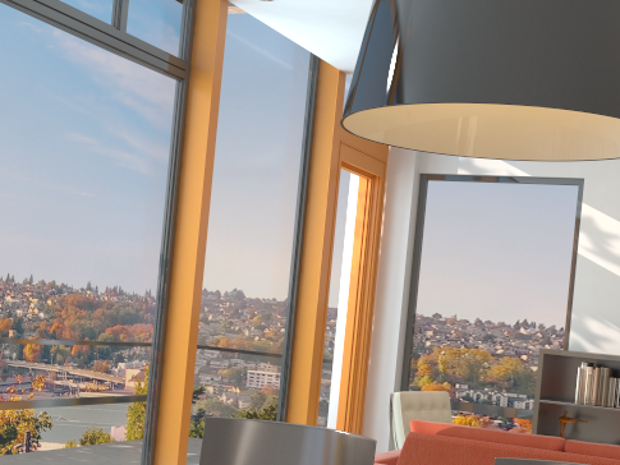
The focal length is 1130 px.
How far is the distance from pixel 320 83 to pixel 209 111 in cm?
205

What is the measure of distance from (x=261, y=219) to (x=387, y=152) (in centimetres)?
213

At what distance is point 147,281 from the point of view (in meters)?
6.78

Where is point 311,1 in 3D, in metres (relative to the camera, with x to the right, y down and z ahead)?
(0.00, -1.39, 7.00)

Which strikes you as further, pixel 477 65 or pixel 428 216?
pixel 428 216

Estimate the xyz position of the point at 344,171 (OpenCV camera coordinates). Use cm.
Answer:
(28, -49, 931)

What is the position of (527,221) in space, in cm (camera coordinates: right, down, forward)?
(182, -8, 966)

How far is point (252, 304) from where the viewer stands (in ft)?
26.6

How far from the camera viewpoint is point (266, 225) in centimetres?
824

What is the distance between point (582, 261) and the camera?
30.7ft

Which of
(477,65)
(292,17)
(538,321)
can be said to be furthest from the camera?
(538,321)

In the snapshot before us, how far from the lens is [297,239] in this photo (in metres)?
8.73

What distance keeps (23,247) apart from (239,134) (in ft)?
7.98

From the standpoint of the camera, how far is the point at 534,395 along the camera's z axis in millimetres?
8721

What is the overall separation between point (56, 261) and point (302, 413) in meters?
3.24

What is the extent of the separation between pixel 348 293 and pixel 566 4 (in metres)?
7.80

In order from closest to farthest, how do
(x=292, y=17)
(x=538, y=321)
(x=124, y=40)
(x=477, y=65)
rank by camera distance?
(x=477, y=65) → (x=124, y=40) → (x=292, y=17) → (x=538, y=321)

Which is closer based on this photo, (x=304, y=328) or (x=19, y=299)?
(x=19, y=299)

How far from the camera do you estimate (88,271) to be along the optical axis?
6205 mm

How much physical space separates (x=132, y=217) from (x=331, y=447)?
391cm

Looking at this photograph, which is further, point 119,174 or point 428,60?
point 119,174

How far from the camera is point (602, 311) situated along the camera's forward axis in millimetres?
9261

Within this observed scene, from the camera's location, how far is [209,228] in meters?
7.44
